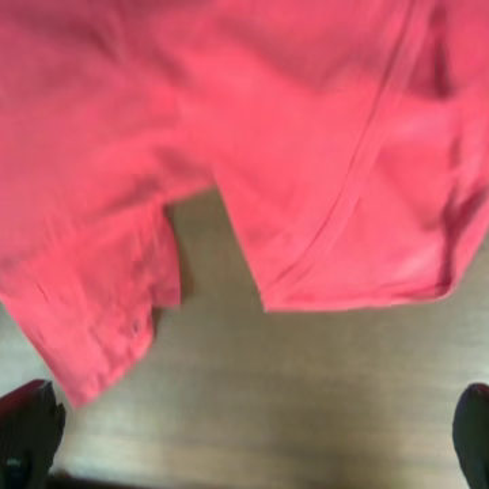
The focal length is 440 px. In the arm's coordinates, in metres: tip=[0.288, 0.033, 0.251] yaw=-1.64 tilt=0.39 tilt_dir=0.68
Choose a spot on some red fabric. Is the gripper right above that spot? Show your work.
Red fabric: pixel (325, 106)
Spot straight below the gripper: (349, 242)
Error right in the picture ≈ -0.021 m
Error up in the picture ≈ 0.104 m
Picture right, in the arm's axes = (cos(yaw), sin(yaw)) = (cos(-1.64), sin(-1.64)) = (-0.069, -0.998)
Picture up, in the arm's axes = (-sin(yaw), cos(yaw)) = (0.998, -0.069)
Move = error right × picture right + error up × picture up = -0.021 × (-0.069, -0.998) + 0.104 × (0.998, -0.069) = (0.105, 0.014) m
New position = tip + move = (0.288, 0.033) + (0.105, 0.014) = (0.393, 0.047) m
Length of the move = √(0.105² + 0.014²) = 0.106 m
Lined up (within 0.02 m)? 0.106 ≥ 0.02, so no
